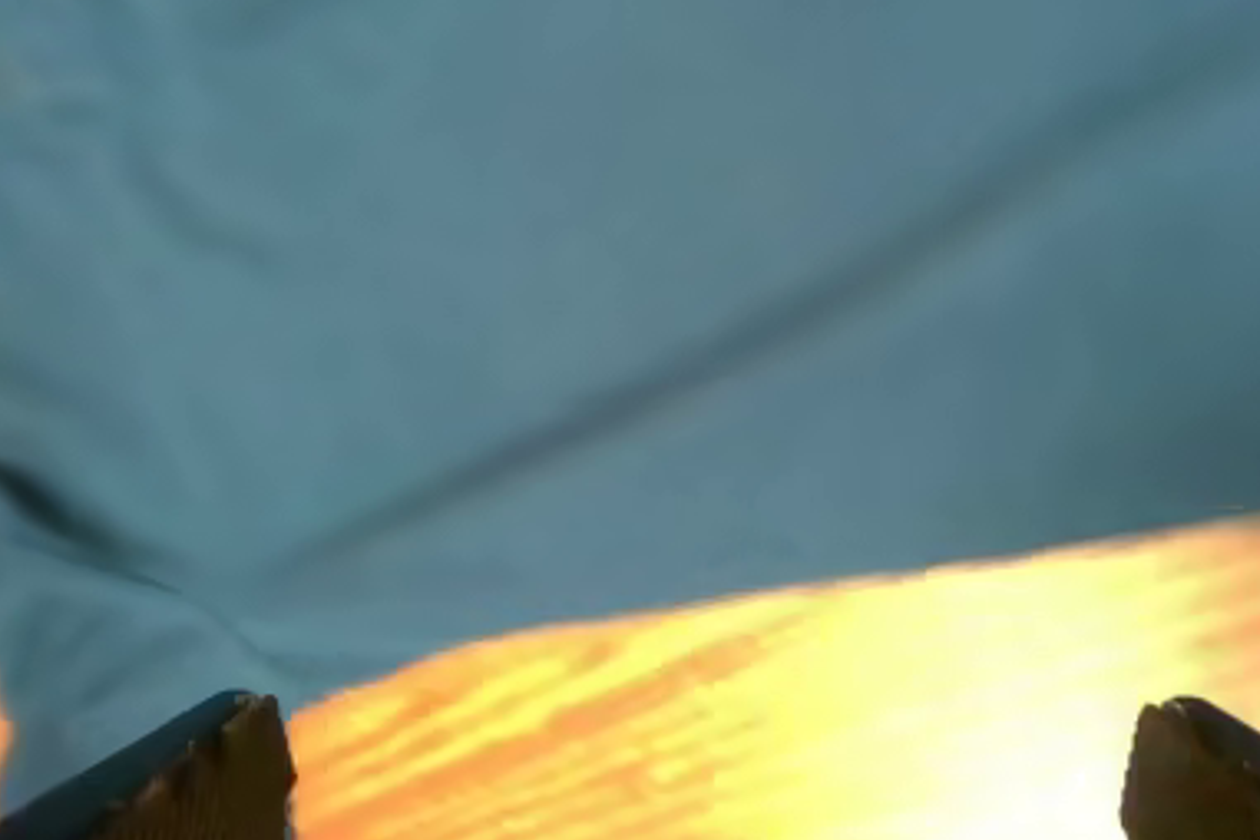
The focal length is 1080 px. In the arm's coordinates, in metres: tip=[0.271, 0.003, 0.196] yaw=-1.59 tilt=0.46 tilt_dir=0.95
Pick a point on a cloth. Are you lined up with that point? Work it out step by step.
Cloth: at (497, 200)
Going straight down, the gripper lands at: (1003, 370)
Offset right in the picture ~ -0.155 m
Offset up in the picture ~ 0.041 m
Picture right, in the arm's axes = (cos(yaw), sin(yaw)) = (cos(-1.59), sin(-1.59)) = (-0.019, -1.000)
Picture up, in the arm's axes = (-sin(yaw), cos(yaw)) = (1.000, -0.019)
Move = offset right * picture right + offset up * picture up = -0.155 * (-0.019, -1.000) + 0.041 * (1.000, -0.019) = (0.044, 0.154) m
Goal = tip + move = (0.271, 0.003) + (0.044, 0.154) = (0.315, 0.157) m
Length of the move = sqrt(0.044**2 + 0.154**2) = 0.160 m
Lined up (within 0.02 m)? 0.160 >= 0.02, so no
